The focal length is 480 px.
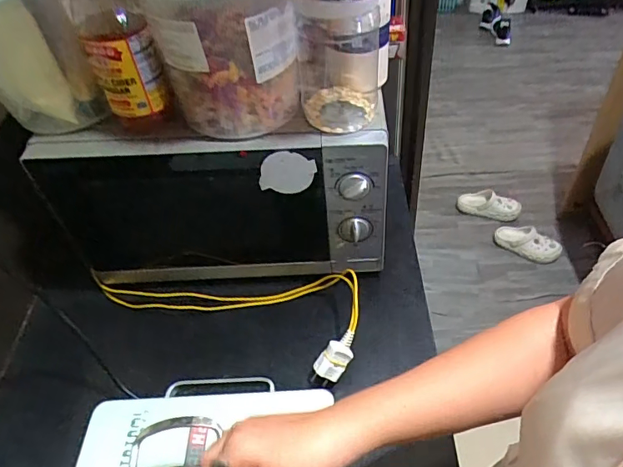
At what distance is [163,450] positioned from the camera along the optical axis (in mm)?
532

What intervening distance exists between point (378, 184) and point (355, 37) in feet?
0.564

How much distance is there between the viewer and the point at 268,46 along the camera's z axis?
1.744 feet

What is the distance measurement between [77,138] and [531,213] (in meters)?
1.635

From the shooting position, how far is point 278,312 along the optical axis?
2.384 ft

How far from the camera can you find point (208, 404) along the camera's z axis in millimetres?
571

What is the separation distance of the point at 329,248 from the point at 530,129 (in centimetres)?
185.8

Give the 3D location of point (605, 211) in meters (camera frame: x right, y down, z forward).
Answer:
(0.856, -0.064, 1.334)

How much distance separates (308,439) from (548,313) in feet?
0.760

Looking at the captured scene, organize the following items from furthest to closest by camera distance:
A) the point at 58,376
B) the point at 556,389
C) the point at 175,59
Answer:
the point at 58,376, the point at 175,59, the point at 556,389

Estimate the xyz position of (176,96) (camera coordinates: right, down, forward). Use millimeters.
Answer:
(-154, -157, 598)

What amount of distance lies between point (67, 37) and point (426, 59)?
575 millimetres

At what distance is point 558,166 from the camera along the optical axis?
211.2 cm

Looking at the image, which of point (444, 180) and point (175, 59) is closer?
point (175, 59)

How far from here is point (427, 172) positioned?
2.078m

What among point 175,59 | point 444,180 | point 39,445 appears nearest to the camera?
point 175,59

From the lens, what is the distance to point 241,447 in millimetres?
335

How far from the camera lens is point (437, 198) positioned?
199.2cm

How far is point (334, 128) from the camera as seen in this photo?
591mm

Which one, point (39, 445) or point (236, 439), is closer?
point (236, 439)

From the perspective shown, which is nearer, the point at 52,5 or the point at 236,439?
the point at 236,439

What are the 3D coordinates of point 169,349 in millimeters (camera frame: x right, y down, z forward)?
(-195, 164, 680)

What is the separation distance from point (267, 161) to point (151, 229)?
0.701ft
